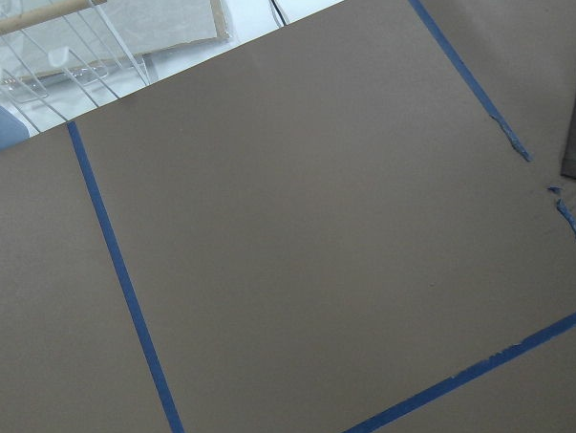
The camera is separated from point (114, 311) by 41.9 cm.
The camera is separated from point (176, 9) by 60.5 cm.
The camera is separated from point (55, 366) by 40.8 cm.
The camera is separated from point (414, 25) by 48.6 cm.
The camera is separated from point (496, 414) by 37.1 cm.
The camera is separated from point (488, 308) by 39.6 cm.
